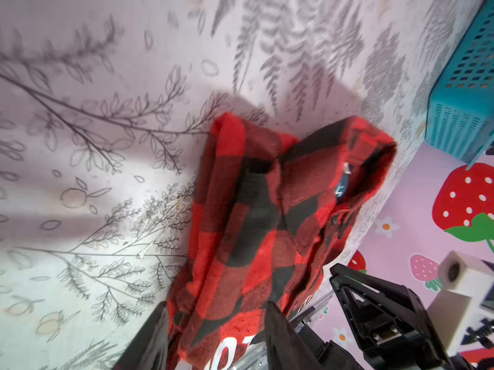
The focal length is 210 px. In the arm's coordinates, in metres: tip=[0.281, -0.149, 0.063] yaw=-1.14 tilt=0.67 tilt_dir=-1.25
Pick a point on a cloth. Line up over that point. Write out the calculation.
Cloth: pixel (273, 224)
Where the gripper would land: (163, 242)
Offset right in the picture ≈ 0.044 m
Offset up in the picture ≈ 0.022 m
Picture right, in the arm's axes = (cos(yaw), sin(yaw)) = (cos(-1.14), sin(-1.14)) = (0.418, -0.909)
Picture up, in the arm's axes = (-sin(yaw), cos(yaw)) = (0.909, 0.418)
Move = offset right × picture right + offset up × picture up = 0.044 × (0.418, -0.909) + 0.022 × (0.909, 0.418) = (0.038, -0.031) m
Goal = tip + move = (0.281, -0.149) + (0.038, -0.031) = (0.319, -0.180) m
Length of the move = √(0.038² + (-0.031)²) = 0.049 m
Lined up before the move (within 0.02 m)? 0.049 ≥ 0.02, so no
